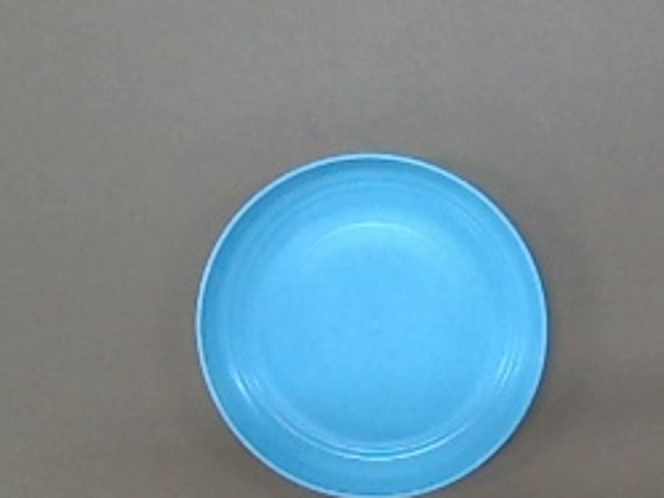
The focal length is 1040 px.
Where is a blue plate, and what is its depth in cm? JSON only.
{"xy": [374, 312], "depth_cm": 59.8}
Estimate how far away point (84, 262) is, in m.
0.606
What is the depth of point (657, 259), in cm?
59.7
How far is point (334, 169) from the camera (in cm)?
57.8
